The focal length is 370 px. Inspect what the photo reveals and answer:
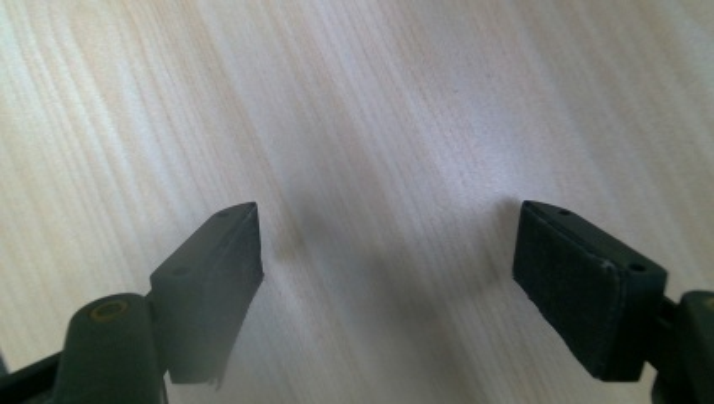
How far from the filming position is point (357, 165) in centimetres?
10.8

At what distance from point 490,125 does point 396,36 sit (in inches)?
1.47

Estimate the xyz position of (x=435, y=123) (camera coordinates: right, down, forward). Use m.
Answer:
(0.023, -0.022, 0.106)

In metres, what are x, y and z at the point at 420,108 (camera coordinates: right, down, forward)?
(0.018, -0.027, 0.106)

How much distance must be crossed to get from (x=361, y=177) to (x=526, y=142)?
4.8 centimetres

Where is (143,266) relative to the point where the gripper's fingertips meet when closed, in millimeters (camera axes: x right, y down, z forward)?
(-76, 14, 3)

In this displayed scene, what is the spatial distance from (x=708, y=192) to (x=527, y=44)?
6.5cm

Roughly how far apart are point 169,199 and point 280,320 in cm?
5.1

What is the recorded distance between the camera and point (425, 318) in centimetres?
11.0

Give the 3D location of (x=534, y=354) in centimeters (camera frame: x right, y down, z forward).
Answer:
(5.3, 4.5, 10.7)

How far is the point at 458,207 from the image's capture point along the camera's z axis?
107mm

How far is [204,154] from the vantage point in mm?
112

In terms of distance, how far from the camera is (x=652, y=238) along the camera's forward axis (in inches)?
4.05

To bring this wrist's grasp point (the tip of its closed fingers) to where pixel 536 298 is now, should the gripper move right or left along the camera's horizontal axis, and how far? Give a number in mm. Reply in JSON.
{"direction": "right", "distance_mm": 32}

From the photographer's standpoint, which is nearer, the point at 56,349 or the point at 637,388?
the point at 637,388

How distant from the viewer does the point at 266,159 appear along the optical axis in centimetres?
11.0

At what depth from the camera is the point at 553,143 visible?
0.10 metres

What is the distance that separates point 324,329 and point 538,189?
76mm

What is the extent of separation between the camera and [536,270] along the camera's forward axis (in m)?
0.08

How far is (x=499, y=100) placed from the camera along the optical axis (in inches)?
4.10

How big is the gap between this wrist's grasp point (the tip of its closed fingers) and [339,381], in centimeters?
5.1

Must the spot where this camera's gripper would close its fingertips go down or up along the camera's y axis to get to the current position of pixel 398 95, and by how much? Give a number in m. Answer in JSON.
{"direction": "up", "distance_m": 0.037}

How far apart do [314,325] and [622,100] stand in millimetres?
110
